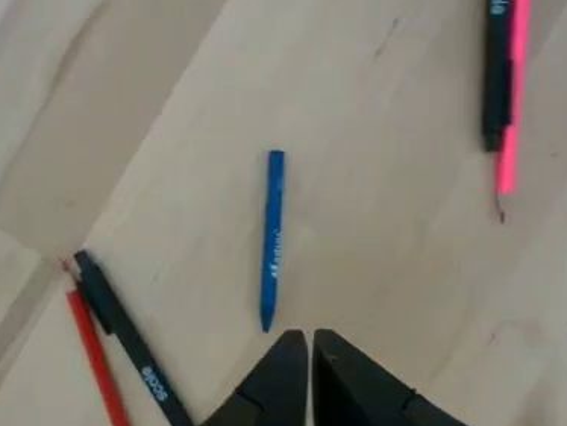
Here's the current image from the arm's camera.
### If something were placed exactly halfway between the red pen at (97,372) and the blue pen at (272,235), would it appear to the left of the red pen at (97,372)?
no

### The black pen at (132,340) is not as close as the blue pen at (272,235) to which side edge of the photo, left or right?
right

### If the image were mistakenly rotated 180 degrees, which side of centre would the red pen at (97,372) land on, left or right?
right

